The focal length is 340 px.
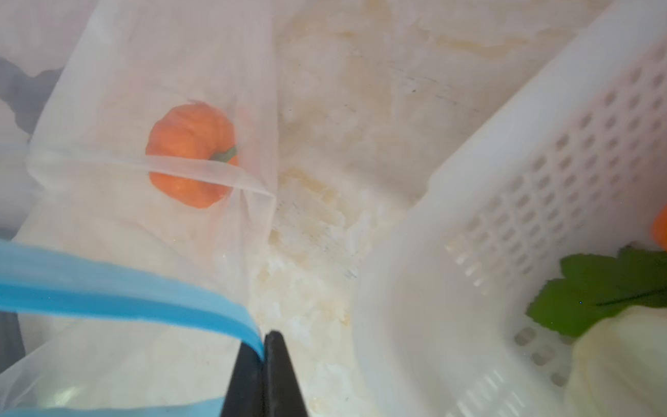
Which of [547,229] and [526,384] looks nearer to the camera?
[547,229]

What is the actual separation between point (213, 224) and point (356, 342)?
199mm

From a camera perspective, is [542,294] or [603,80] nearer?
[603,80]

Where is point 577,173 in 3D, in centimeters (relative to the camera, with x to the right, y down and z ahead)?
(9.7, -1.5, 16.5)

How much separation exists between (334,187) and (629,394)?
0.570 ft

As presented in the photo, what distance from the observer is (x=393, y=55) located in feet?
0.927

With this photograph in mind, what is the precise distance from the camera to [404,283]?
14.0 centimetres

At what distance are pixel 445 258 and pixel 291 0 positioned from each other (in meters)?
0.308

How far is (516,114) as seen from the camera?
13.7cm

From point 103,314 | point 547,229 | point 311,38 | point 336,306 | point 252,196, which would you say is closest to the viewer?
point 103,314

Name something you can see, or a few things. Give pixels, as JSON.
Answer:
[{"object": "zipper", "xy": [24, 273]}, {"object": "orange pumpkin", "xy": [192, 153]}]

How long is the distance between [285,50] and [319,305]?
0.736ft

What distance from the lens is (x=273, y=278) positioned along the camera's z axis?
0.273 metres

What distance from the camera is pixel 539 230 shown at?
0.181 meters

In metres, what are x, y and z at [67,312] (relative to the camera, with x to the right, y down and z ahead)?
(-0.063, 0.024, 0.075)

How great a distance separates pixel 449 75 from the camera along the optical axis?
263 mm

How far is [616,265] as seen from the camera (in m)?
0.204

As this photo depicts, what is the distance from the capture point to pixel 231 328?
0.310 feet
